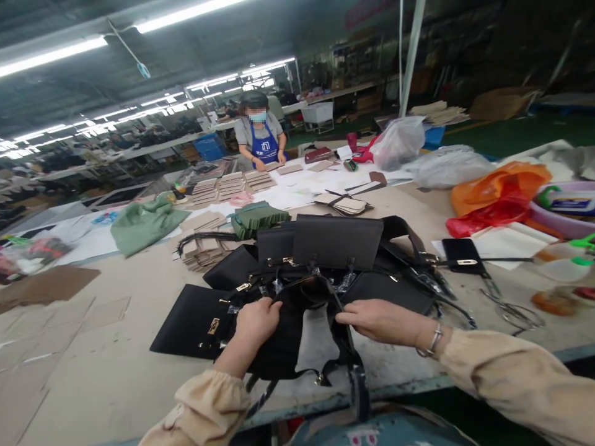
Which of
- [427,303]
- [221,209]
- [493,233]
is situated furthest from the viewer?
[221,209]

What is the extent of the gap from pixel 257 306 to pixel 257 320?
29mm

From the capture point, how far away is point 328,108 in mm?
3870

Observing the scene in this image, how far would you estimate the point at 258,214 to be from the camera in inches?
33.60

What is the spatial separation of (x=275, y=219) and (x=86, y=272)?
1.098m

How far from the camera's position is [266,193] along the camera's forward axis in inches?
50.97

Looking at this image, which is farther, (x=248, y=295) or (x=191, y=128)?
(x=191, y=128)

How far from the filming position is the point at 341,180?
4.041 feet

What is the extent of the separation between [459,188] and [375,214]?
354 mm

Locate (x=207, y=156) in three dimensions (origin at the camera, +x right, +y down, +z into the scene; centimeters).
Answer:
(-186.3, -180.3, 384.0)

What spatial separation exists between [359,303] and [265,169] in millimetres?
1527

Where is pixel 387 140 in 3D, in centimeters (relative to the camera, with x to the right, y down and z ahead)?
(48.9, -60.7, 114.7)

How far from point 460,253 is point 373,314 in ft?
1.862

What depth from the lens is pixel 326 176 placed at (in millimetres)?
1319

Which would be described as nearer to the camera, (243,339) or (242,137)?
(243,339)

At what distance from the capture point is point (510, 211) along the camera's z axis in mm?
719

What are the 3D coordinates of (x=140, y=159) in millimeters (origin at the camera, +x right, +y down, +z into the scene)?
(-4536, -2420, 5190)

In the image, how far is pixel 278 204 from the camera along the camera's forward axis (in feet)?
3.688

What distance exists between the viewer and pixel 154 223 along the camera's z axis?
1102 millimetres

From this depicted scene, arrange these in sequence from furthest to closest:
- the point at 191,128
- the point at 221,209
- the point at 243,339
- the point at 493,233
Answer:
the point at 191,128 > the point at 221,209 > the point at 493,233 > the point at 243,339

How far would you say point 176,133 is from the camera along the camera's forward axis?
4.003m

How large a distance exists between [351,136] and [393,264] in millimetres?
1351

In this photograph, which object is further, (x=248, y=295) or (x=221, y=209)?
(x=221, y=209)
